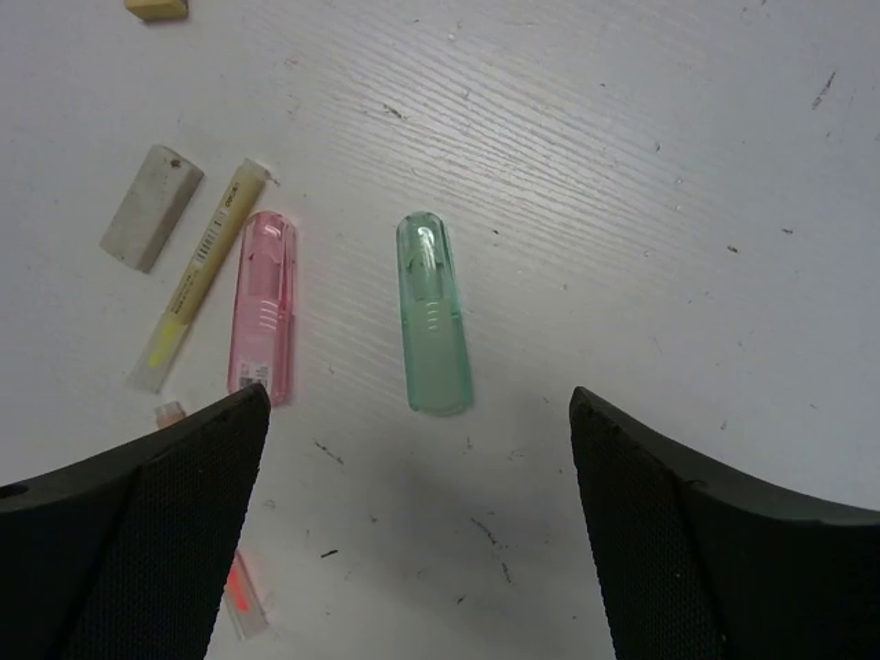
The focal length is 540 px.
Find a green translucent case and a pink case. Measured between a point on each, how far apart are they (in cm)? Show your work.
Green translucent case: pixel (433, 316), depth ≈ 22.5 cm
Pink case: pixel (264, 305), depth ≈ 23.4 cm
Gap across the image ≈ 7.4 cm
Depth gap = 23.4 - 22.5 = 0.9 cm
Straight-line distance = √(gap across the image² + depth gap²) = √(7.4² + 0.9²) = 7.5 cm
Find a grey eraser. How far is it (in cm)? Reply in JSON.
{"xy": [150, 206], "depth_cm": 23.7}
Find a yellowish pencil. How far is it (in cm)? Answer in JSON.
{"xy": [200, 272], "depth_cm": 23.9}
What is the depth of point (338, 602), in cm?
25.9
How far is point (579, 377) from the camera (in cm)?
23.3
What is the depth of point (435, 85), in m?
0.227
